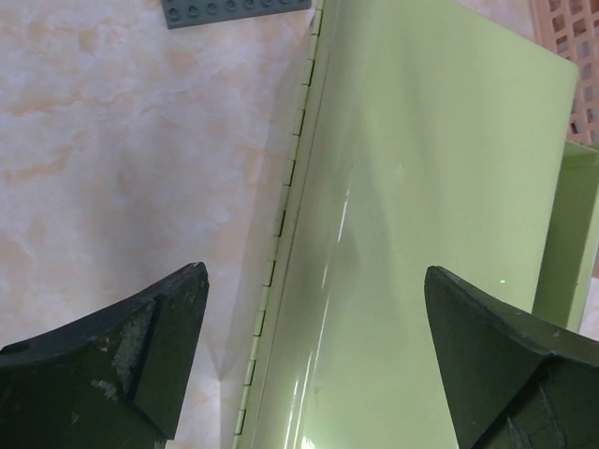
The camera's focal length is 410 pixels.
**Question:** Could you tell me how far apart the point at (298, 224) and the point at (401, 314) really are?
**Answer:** 2.6 inches.

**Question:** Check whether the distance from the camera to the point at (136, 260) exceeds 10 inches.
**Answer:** Yes.

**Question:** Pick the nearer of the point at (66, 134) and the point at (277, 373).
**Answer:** The point at (277, 373).

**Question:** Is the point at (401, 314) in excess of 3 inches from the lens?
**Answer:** Yes.

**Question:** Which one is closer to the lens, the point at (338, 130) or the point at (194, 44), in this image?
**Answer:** The point at (338, 130).

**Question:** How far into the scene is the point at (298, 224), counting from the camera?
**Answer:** 7.2 inches.

